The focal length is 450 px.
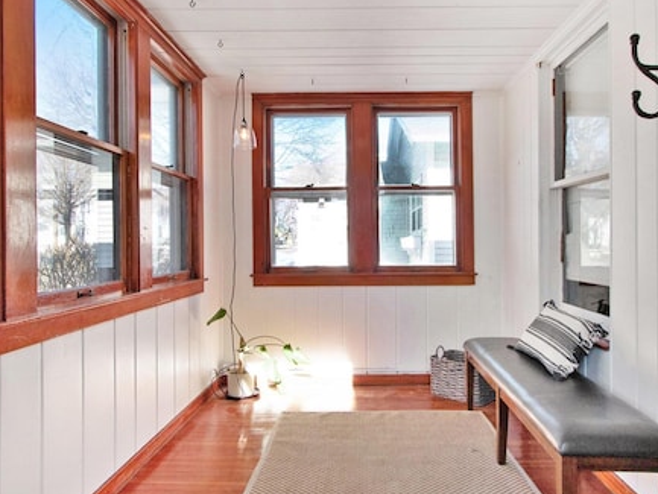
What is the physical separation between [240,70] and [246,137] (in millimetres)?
521

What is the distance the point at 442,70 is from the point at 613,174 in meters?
1.52

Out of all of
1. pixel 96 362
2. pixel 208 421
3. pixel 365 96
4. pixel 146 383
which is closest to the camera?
pixel 96 362

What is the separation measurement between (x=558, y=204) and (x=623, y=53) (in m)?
1.05

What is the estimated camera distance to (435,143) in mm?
3597

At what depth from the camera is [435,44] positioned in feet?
8.54

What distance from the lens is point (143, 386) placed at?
2.40 metres

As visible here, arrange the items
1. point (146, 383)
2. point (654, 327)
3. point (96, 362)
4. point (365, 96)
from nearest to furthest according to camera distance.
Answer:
point (654, 327) < point (96, 362) < point (146, 383) < point (365, 96)

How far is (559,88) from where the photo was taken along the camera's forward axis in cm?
261

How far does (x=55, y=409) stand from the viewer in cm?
173

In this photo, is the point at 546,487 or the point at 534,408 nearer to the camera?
the point at 534,408

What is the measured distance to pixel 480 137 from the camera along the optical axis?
11.4ft

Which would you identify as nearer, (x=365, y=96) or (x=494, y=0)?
(x=494, y=0)

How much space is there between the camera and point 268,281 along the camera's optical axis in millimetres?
3644

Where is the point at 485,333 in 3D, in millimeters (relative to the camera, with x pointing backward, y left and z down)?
(-3480, -1262, 694)

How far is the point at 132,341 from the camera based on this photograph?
229 cm

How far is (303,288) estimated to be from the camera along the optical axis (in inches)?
142

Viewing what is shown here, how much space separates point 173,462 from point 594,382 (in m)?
2.13

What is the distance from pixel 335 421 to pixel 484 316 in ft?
4.86

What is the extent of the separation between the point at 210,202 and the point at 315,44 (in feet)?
4.70

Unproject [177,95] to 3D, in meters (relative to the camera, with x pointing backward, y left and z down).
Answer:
(-3.14, 1.02, -1.03)

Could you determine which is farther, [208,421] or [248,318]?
[248,318]

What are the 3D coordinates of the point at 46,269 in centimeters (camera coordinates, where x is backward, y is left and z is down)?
(-182, 107, 9)
